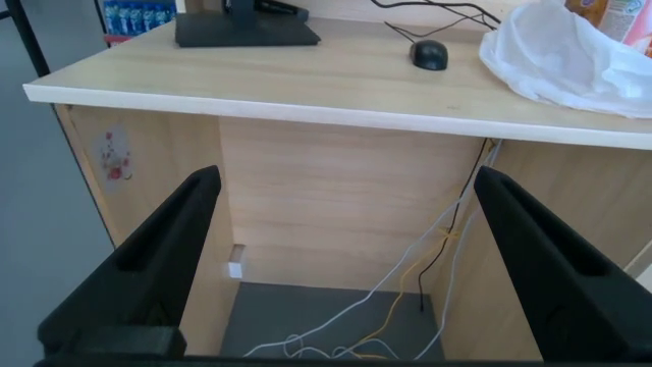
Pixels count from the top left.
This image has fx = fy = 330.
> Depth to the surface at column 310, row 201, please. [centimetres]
105.6
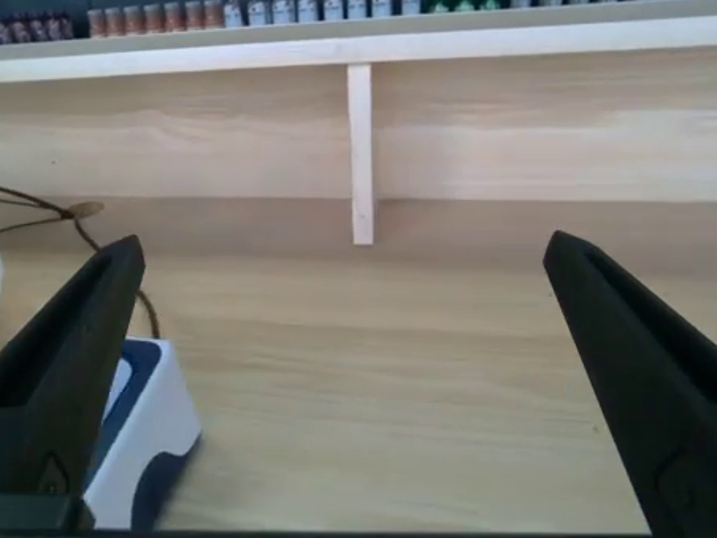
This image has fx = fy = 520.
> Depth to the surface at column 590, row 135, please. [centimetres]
48.2
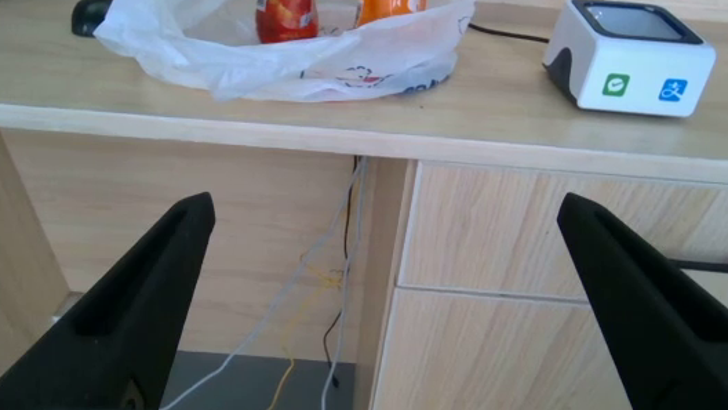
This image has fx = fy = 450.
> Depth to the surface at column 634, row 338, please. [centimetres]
9.7
